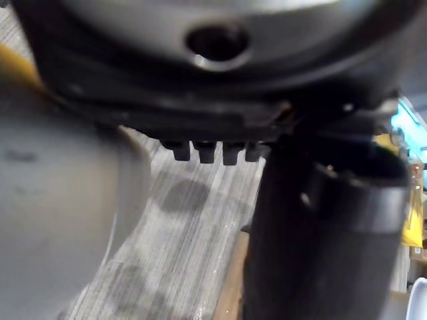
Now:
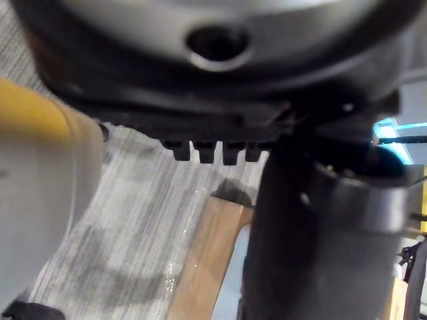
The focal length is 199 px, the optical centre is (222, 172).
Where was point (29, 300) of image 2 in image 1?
out of view
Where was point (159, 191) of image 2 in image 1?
[188, 227]
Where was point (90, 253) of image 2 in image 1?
[120, 293]
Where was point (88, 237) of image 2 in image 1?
[119, 275]
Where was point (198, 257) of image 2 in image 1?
[230, 301]
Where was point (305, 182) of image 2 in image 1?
on the gripper
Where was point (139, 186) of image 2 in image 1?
[170, 221]
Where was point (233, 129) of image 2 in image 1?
on the gripper
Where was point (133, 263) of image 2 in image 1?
[162, 306]
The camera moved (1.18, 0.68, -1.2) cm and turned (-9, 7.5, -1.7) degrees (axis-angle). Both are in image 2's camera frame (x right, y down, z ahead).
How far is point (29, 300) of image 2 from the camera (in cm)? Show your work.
Match in image 1: out of view, so can't triangulate
Depth: about 50.8 cm
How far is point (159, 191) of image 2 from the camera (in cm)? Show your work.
Match in image 1: (188, 227)
Lens distortion: small
With the camera's turn undone = (188, 227) rotated by (9, -7.5, 1.7) degrees = (161, 194)
Shift in y = 194 - 191 = 3 px, too small to triangulate
Depth: about 69.2 cm
